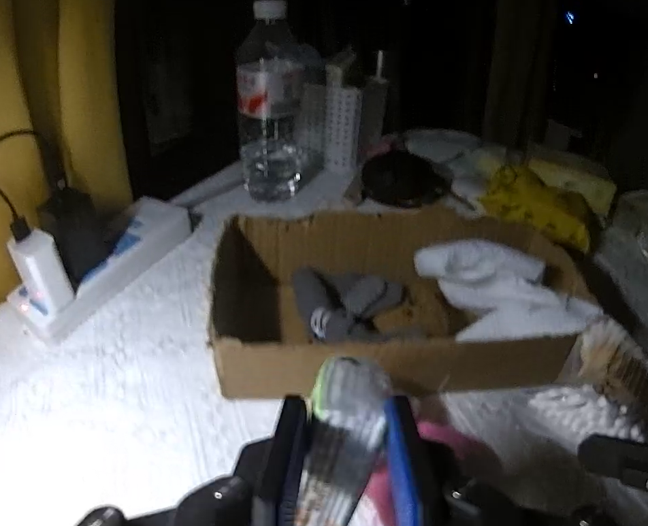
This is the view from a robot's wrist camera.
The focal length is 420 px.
Give me the range from the camera to the spot at pixel x=627, y=397.
139 mm.

In terms of depth, which comes first from the camera: the spot at pixel x=149, y=287 or the spot at pixel x=252, y=427?
The spot at pixel x=252, y=427.

camera to the spot at pixel x=135, y=500 distance pls
196 mm.

Verify: the spot at pixel x=495, y=9 has smaller depth from the camera than the spot at pixel x=123, y=179. Yes or no?
No.

How much distance lies between the spot at pixel x=252, y=427 and the spot at pixel x=149, y=287, point to point?
169 mm.

What's the distance to the spot at pixel x=83, y=168 from the camera position?
322 mm.

